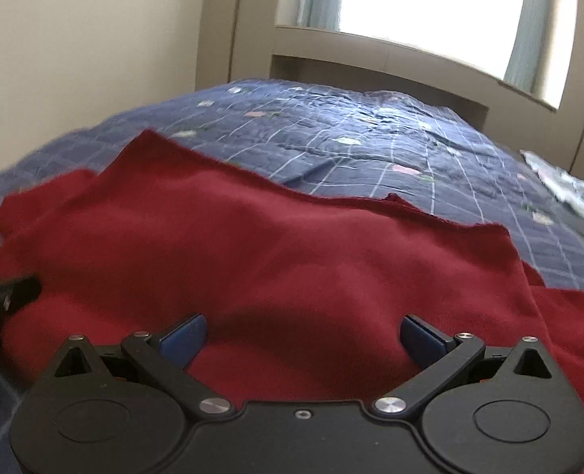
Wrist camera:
### Please estimate how far point (385,120) lies from point (195,129). Report lengths in cm.
approx. 50.0 cm

### Please estimate how far point (179,193) lies from point (383,158). Report lengths in cm.
approx. 31.5 cm

### Please estimate how far point (534,87) lies from point (191,95). Report lengths in cm.
approx. 226.8 cm

### Point (316,215) and point (191,95): which of them is farther from the lens?
point (191,95)

### Pick the nearer of point (383,158) and point (385,120).
point (383,158)

### How far does point (179,193) lie from the point of view of this shot, in cm?
approx. 23.1 cm

### Where along the depth axis is point (195,129), counting from the camera, in cm?
approx. 47.2 cm

### What's the distance from my viewpoint to point (534,87), in cm?
approx. 144.1 cm

